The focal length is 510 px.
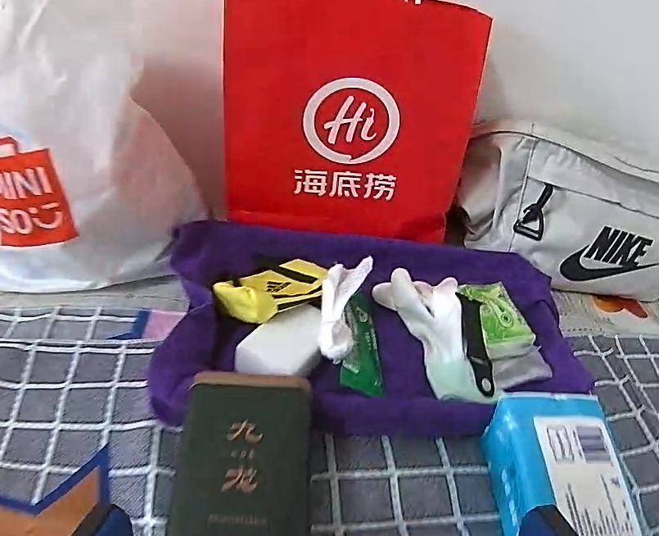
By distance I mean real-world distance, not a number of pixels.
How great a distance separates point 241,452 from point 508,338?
0.825ft

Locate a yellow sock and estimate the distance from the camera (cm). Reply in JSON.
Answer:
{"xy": [253, 293], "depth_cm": 38.0}

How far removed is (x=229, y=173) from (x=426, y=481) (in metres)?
0.323

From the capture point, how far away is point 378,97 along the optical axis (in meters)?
0.425

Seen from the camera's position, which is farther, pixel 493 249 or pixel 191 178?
pixel 493 249

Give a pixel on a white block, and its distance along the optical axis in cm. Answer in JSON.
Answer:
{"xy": [277, 349], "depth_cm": 36.8}

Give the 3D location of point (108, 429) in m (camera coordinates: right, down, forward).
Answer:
(-0.165, 0.113, 0.333)

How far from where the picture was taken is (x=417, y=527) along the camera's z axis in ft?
0.977

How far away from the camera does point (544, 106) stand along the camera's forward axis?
0.562m

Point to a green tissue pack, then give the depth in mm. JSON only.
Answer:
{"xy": [503, 322], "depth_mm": 414}

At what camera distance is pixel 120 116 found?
35.0 centimetres

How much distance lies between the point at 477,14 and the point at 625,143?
1.125 feet

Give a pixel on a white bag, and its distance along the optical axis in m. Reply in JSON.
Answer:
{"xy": [48, 146], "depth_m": 0.329}

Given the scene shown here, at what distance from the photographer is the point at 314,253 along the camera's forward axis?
1.637ft

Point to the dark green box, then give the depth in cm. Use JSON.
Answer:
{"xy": [245, 482], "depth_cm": 25.1}

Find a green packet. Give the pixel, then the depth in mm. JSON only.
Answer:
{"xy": [363, 355], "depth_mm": 387}

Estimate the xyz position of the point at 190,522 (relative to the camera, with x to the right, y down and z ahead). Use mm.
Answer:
(-73, 129, 229)

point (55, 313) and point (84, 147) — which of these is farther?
point (55, 313)

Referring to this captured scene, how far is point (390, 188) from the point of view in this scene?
0.481 metres

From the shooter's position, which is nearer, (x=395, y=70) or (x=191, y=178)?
(x=395, y=70)

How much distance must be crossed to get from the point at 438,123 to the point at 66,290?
37.9 centimetres

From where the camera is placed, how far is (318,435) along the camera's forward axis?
352 mm

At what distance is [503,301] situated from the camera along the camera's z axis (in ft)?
1.443
